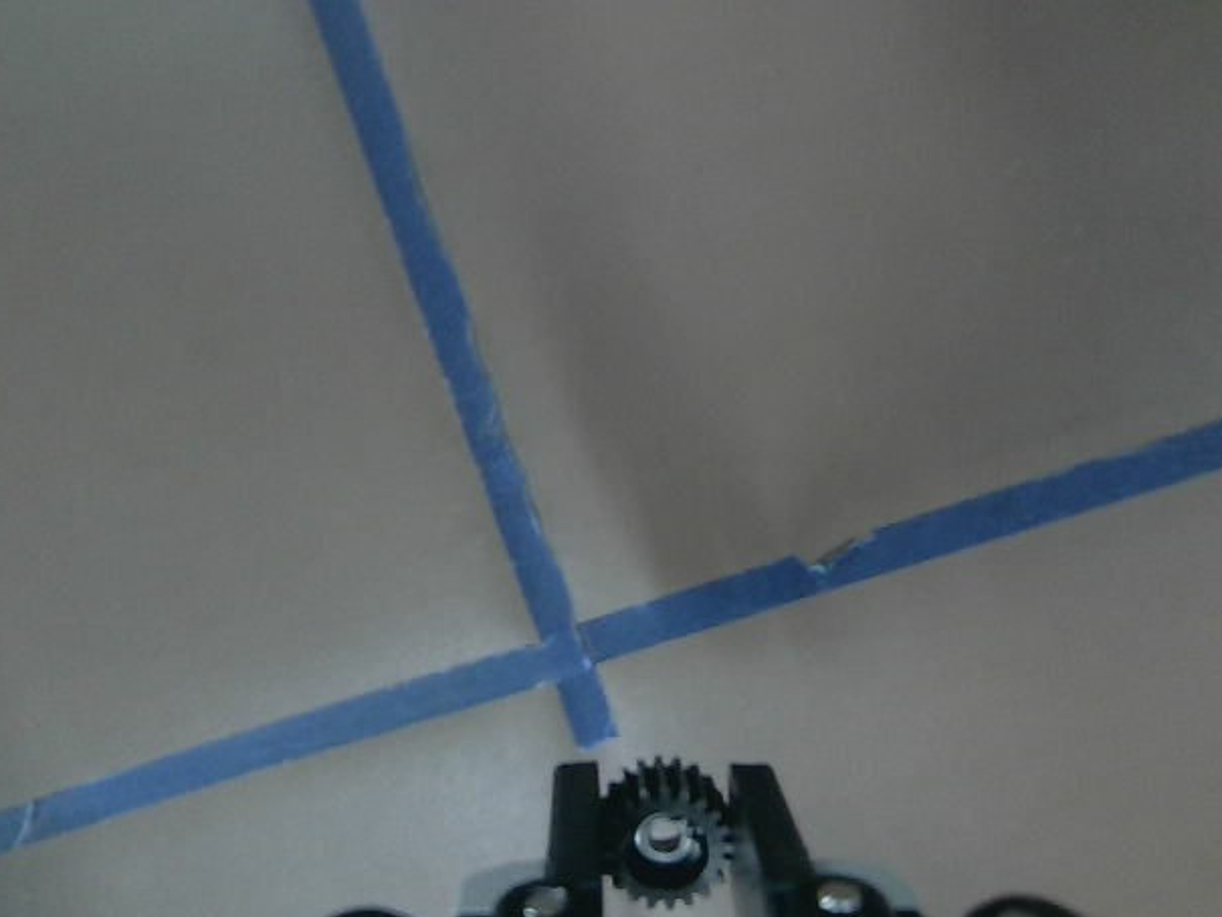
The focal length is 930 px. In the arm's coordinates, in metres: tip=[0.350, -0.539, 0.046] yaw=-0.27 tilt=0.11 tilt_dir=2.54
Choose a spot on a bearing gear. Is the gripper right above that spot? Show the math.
Bearing gear: pixel (661, 851)
Going straight down, the gripper lands at: (665, 829)
Gap right in the picture ≈ -0.001 m
Gap up in the picture ≈ -0.001 m
Picture right, in the arm's axes = (cos(yaw), sin(yaw)) = (cos(-0.27), sin(-0.27)) = (0.964, -0.267)
Picture up, in the arm's axes = (-sin(yaw), cos(yaw)) = (0.267, 0.964)
Move = gap right × picture right + gap up × picture up = -0.001 × (0.964, -0.267) + (-0.001) × (0.267, 0.964) = (-0.001, -0.001) m
Target = tip + move = (0.350, -0.539) + (-0.001, -0.001) = (0.349, -0.540) m
Length of the move = √((-0.001)² + (-0.001)²) = 0.001 m
Lined up (within 0.02 m)? 0.001 < 0.02, so yes
